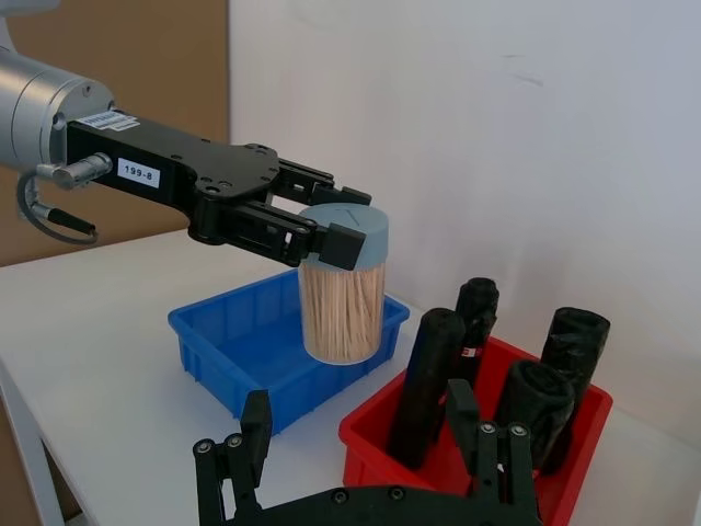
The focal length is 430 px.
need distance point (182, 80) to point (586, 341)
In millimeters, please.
768 millimeters
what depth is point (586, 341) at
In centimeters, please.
36.9 centimeters
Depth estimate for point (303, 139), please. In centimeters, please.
76.5 centimeters
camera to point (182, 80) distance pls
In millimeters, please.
782 millimeters
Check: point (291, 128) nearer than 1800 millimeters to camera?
yes
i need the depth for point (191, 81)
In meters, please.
0.794 meters
